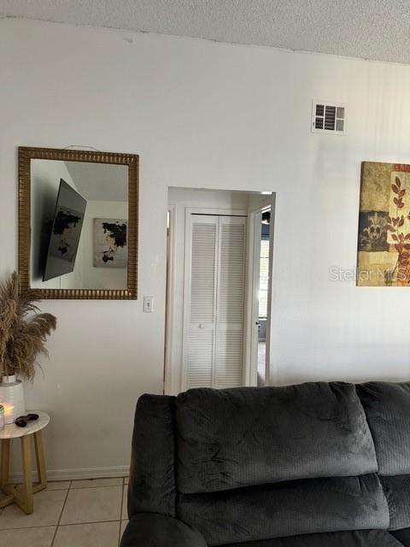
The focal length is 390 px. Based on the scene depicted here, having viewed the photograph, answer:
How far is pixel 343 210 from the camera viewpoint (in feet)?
9.07

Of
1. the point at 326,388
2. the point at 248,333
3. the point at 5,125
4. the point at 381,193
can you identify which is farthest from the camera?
the point at 248,333

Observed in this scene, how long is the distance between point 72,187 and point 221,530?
79.9 inches

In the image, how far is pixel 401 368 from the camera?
292 cm

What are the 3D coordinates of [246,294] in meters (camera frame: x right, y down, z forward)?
(0.38, 0.19, 3.57)

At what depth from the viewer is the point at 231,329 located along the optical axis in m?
3.61

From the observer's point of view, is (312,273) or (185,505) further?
(312,273)

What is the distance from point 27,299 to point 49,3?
67.3 inches

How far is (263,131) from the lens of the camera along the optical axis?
2641mm

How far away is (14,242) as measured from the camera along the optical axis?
2410 mm

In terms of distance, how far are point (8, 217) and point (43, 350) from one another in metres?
0.86

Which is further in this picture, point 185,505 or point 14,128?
point 14,128

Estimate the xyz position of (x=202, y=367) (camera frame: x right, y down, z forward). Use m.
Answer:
(-0.03, 0.87, 3.59)

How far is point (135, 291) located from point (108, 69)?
142cm

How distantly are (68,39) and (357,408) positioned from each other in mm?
2637

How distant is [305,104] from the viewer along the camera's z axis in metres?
2.68

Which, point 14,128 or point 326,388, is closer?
point 326,388

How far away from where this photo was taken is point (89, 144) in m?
2.46

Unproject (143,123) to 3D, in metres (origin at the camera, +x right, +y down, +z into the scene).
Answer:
(-0.40, -0.97, 2.51)

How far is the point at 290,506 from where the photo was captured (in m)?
1.50

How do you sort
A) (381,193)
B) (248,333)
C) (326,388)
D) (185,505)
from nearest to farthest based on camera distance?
(185,505) < (326,388) < (381,193) < (248,333)

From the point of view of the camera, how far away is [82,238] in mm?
2500

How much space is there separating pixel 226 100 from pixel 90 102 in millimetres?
881
